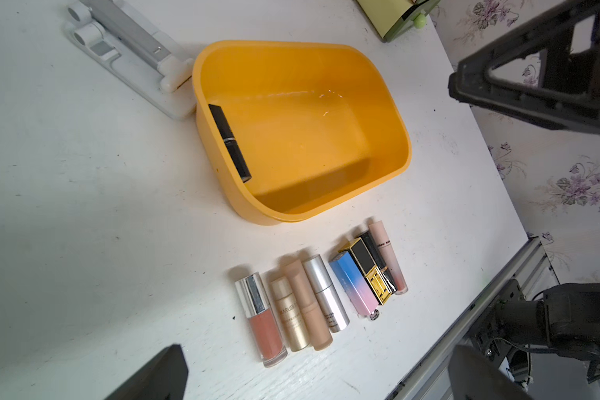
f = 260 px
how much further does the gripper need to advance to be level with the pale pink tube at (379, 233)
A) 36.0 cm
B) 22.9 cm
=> B
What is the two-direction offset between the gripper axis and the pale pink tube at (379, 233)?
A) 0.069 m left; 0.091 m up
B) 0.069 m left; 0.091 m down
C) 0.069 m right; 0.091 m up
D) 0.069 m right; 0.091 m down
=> D
